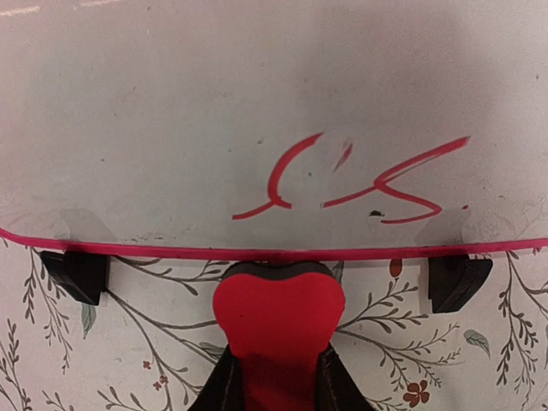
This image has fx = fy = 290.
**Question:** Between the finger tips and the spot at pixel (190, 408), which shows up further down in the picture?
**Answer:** The spot at pixel (190, 408) is further down in the picture.

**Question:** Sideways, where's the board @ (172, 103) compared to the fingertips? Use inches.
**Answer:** From here, 0.9 inches to the left.

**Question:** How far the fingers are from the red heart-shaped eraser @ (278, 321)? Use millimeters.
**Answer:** The red heart-shaped eraser @ (278, 321) is 25 millimeters away.

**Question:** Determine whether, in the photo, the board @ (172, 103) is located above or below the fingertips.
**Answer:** The board @ (172, 103) appears above the fingertips in the photo.

